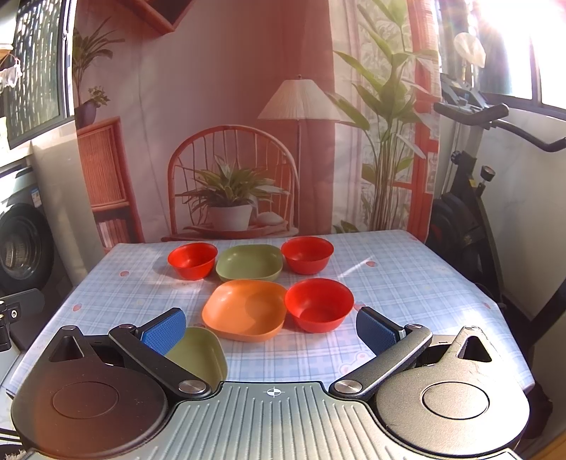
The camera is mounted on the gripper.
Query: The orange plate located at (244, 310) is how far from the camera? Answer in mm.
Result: It's about 490 millimetres away.
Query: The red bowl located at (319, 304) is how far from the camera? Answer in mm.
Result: It's about 481 millimetres away.
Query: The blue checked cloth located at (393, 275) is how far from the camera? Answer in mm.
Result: It's about 557 millimetres away.
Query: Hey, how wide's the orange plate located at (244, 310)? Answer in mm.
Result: Best guess: 147 millimetres.
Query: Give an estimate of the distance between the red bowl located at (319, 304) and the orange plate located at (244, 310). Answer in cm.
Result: About 14.1 centimetres, straight-line.
